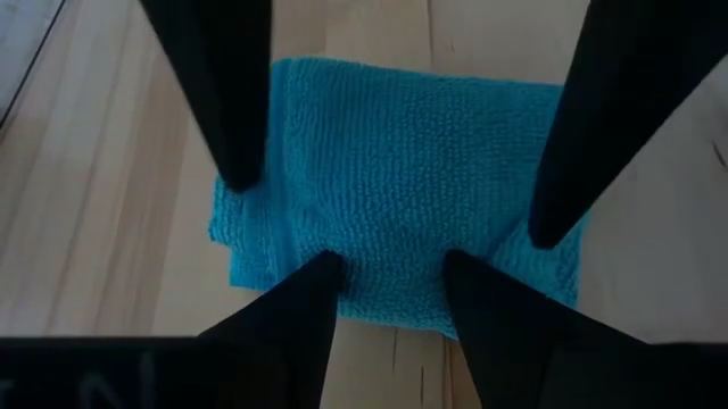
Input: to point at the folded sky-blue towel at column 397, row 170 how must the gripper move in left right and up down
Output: Left by 0.0 inches, up by 1.1 inches
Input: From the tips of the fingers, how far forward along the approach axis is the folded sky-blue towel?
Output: ~0.4 inches
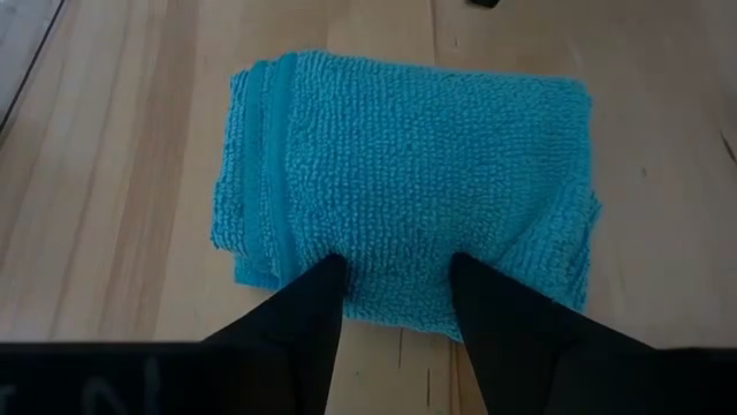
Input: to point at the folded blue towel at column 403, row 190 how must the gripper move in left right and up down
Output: Left by 0.1 inches, up by 1.0 inches
